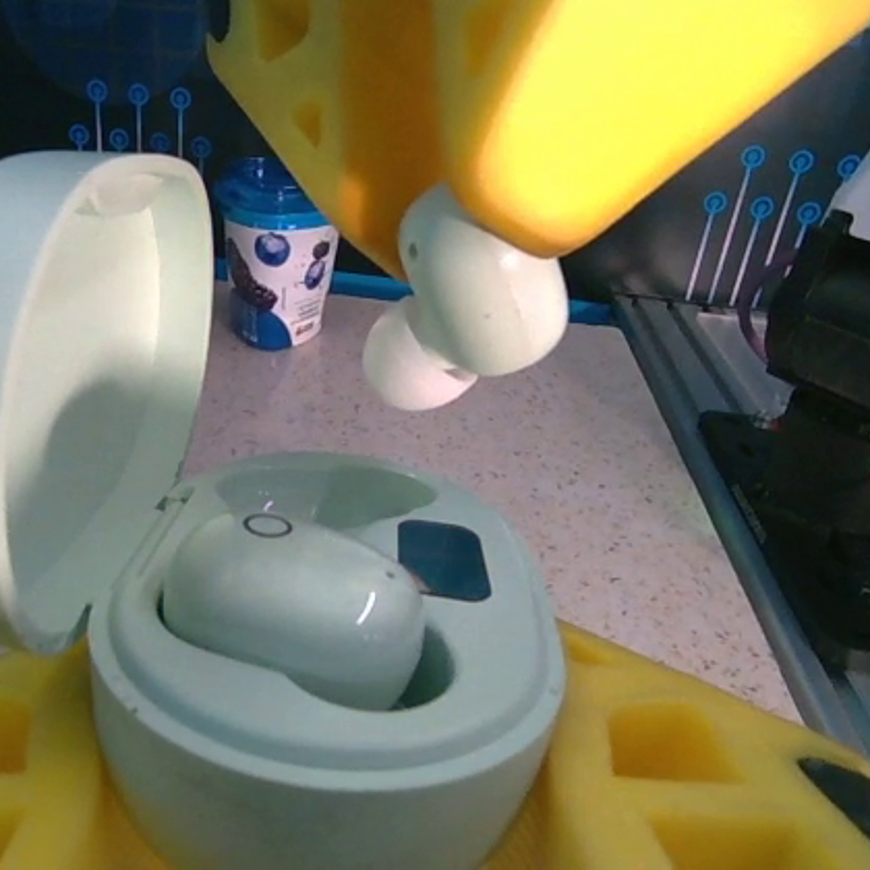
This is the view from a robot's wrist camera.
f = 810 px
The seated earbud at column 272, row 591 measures 1.1 centimeters across.
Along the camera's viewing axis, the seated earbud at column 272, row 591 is 5.9 centimeters out.
